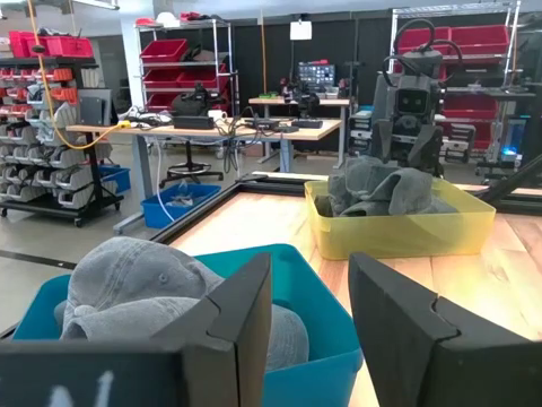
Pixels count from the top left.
Compared with the fingertips, the yellow bin at pixel <435, 233> sits off to the side by 193 millimeters to the right.
From the fingertips, the distance to the blue bin at pixel <314, 383> comes to 179 millimeters.
To be level with the yellow bin at pixel <435, 233>, the gripper must still advance 341 millimeters.
